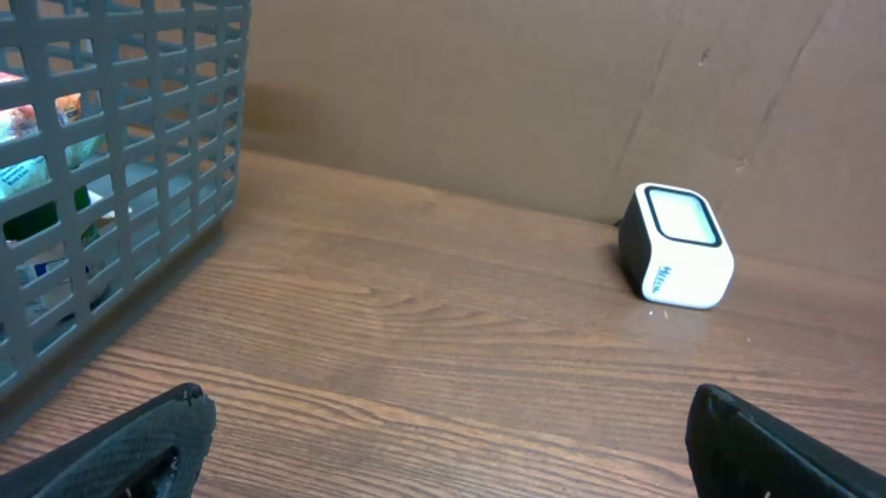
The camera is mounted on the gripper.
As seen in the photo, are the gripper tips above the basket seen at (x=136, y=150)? no
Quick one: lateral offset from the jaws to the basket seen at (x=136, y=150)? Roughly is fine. left 18 centimetres
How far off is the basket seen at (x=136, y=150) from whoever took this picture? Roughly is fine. 26 centimetres
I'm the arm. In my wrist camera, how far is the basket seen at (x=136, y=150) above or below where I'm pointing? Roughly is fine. up 1 centimetre
